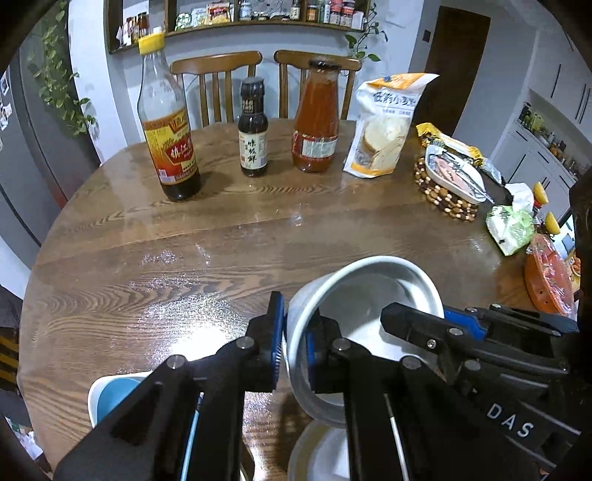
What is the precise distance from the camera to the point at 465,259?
11.36 inches

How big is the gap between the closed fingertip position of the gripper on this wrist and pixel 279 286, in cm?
11.4

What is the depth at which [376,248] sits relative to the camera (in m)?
0.29

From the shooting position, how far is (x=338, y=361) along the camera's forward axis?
0.239 feet

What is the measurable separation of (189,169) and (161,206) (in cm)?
7.6

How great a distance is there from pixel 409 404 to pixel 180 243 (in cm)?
28.7

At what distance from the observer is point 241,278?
0.24m

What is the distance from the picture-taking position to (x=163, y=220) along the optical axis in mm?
285

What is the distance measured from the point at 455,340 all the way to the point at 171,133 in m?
0.32

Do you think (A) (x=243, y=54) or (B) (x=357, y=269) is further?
(A) (x=243, y=54)

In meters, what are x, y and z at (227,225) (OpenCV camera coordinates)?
(-0.091, -0.021, 0.288)

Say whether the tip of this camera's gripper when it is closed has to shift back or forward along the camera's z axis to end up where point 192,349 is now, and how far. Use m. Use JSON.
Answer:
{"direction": "forward", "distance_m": 0.059}

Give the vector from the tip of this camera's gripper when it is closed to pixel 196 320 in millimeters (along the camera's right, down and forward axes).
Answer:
(-104, 46, 79)

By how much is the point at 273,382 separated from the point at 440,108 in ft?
11.44

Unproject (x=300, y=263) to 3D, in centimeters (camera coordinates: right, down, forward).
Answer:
(0.4, 2.5, 26.3)

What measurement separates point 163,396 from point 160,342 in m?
0.18

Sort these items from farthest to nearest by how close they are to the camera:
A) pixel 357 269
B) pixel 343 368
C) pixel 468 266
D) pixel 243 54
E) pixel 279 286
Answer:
pixel 243 54 → pixel 468 266 → pixel 279 286 → pixel 357 269 → pixel 343 368

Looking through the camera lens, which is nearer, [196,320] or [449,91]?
[196,320]

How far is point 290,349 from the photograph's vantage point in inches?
3.37

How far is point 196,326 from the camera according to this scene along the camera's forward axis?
0.20 meters

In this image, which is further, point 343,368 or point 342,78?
point 342,78

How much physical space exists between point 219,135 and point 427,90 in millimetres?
3412

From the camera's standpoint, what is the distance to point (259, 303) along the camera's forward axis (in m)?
0.23

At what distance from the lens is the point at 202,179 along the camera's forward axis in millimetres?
344

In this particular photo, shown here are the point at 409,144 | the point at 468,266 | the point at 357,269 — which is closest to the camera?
the point at 357,269

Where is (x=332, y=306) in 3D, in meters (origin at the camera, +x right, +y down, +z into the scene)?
(0.021, 0.038, 0.130)

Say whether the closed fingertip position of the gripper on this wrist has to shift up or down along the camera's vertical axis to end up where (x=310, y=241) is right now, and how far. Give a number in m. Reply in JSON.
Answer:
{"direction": "up", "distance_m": 0.036}
